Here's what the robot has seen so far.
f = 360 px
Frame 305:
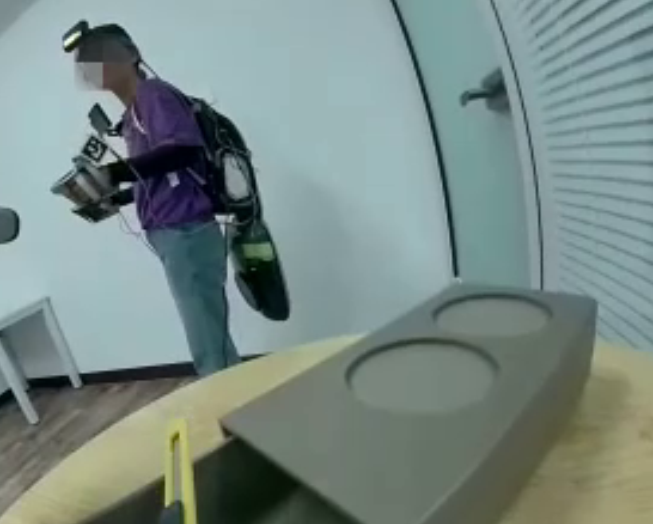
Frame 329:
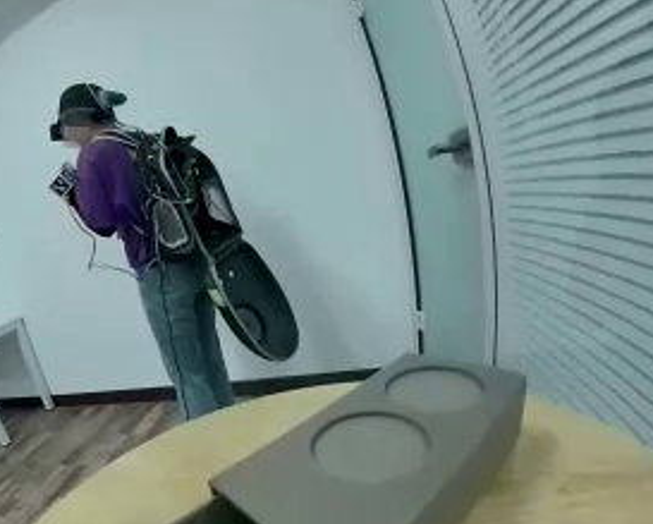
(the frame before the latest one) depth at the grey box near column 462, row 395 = 16.0 centimetres
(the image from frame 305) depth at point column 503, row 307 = 25.3 centimetres
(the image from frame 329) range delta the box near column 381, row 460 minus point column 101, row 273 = -158.7 centimetres
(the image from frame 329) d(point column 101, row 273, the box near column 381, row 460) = 203.4 centimetres
